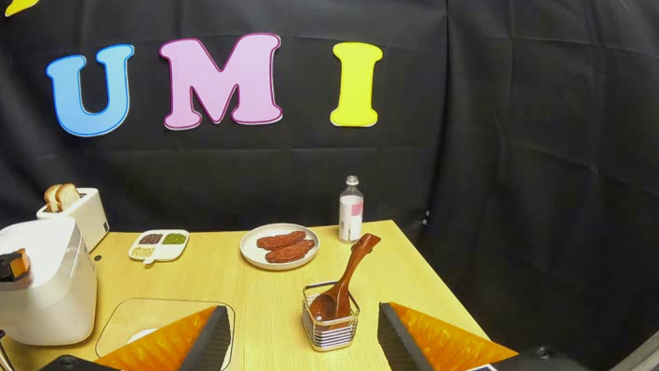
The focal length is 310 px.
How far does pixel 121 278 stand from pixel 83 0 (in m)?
0.970

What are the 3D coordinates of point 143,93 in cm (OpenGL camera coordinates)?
(-54.1, 30.7, -71.9)

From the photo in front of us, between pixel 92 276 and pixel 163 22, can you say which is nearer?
pixel 92 276

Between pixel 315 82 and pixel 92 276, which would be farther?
pixel 315 82

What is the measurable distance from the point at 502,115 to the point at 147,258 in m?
1.086

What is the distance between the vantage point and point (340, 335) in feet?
1.381

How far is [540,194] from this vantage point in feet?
2.256

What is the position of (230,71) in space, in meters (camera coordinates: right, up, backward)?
(-0.277, 0.369, -0.768)

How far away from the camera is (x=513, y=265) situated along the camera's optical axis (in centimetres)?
77.1

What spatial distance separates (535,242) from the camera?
0.703m

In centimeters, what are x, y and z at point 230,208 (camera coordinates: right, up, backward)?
(-31.3, -8.7, -91.5)

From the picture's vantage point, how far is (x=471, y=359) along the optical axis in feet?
0.270

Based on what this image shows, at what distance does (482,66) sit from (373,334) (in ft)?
2.914

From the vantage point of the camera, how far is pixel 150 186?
826 millimetres

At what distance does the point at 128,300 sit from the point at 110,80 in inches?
27.69

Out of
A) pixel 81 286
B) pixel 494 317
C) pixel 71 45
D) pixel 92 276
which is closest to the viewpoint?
pixel 81 286

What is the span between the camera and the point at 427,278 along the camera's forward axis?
619 mm

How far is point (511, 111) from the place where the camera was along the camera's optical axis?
741 millimetres

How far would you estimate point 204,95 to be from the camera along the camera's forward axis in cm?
77.4

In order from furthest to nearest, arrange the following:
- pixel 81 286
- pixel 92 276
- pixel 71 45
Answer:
pixel 71 45 > pixel 92 276 > pixel 81 286

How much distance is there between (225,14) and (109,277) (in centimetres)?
87.4

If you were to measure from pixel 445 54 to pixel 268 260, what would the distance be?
93.1 centimetres

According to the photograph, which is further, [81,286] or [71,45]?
[71,45]
